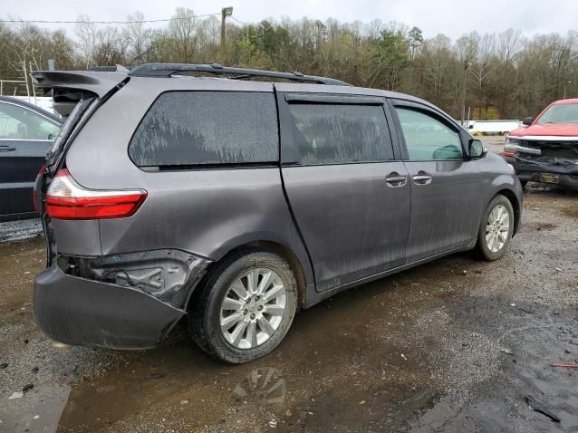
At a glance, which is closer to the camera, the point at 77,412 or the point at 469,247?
the point at 77,412

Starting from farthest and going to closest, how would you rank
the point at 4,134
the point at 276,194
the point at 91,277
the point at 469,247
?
the point at 4,134 → the point at 469,247 → the point at 276,194 → the point at 91,277

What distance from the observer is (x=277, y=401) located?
2.53 m

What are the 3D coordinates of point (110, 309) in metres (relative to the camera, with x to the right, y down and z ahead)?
(-0.93, 0.48, 2.38)

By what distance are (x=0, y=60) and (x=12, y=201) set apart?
1816 inches

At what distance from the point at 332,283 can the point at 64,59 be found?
50.4 metres

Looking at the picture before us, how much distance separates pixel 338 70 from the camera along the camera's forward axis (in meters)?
67.5

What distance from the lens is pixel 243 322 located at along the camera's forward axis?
9.26 feet

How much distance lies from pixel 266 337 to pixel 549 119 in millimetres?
9290

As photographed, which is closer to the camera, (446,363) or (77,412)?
(77,412)

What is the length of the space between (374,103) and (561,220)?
15.7ft

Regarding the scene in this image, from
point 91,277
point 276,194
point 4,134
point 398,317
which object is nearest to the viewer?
point 91,277

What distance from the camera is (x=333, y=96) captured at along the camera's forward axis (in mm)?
3342

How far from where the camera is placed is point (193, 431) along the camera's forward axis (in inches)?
90.6

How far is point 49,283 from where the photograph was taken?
7.84ft

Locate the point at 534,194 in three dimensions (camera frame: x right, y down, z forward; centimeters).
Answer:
(496, -45, 922)

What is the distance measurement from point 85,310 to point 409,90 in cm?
7010

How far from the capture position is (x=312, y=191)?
3.01 meters

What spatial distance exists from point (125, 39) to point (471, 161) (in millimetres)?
49208

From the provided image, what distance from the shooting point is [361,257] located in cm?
341

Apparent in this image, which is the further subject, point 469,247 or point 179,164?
point 469,247

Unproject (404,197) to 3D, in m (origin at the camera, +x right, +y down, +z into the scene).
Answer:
(0.91, -0.15, 3.59)

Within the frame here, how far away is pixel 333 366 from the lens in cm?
290
